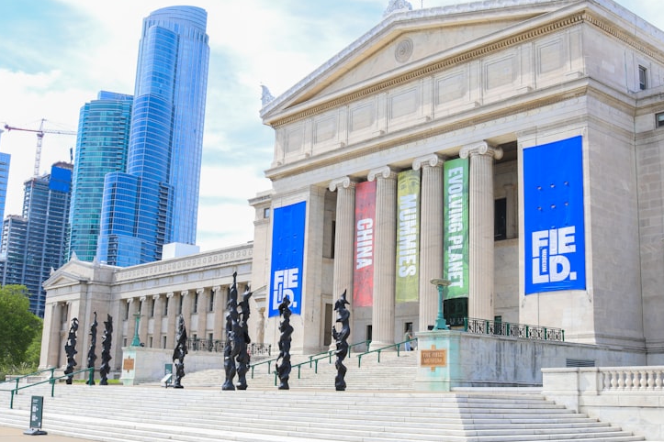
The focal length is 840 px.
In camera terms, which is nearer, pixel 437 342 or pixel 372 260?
pixel 437 342

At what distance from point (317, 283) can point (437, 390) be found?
22.7 m

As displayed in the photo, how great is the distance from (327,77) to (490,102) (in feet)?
45.6

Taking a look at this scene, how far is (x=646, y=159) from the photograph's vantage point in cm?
4085

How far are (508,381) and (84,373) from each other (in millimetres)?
54842

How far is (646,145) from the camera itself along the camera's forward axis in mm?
40963

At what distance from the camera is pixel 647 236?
39949mm

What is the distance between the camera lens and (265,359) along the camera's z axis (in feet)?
167

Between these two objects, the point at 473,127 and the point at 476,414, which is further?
the point at 473,127

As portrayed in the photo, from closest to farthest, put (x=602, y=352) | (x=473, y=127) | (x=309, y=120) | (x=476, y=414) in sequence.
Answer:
(x=476, y=414)
(x=602, y=352)
(x=473, y=127)
(x=309, y=120)

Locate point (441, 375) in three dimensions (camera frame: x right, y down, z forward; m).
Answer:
(4.07, 5.75, 31.04)

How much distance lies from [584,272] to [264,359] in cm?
2157

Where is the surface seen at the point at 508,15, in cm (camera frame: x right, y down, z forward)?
(917, -1073, 4299)

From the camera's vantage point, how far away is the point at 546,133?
40644mm

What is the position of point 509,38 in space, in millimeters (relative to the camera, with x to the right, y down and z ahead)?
(9192, -9505, 42879)

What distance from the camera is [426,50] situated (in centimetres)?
4795

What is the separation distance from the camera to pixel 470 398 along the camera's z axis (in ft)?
76.6

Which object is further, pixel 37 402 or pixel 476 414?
pixel 37 402

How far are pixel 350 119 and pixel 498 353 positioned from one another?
23321 millimetres

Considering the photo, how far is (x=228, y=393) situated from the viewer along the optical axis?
1218 inches

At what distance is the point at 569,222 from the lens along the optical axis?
38621 millimetres

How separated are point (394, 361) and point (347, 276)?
500 inches

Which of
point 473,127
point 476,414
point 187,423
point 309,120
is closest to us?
point 476,414
